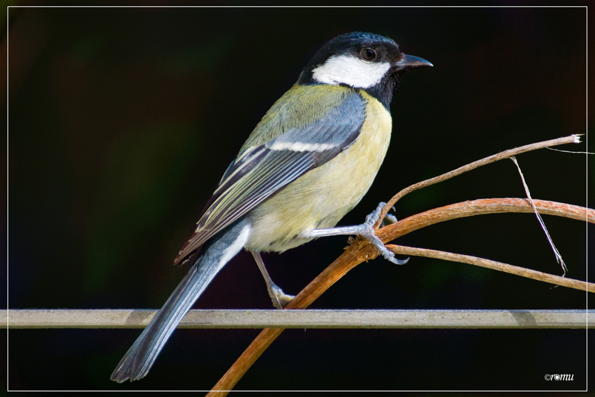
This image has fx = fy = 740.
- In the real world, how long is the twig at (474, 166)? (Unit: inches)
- 2.4 in.
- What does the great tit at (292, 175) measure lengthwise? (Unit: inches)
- 5.6 in.
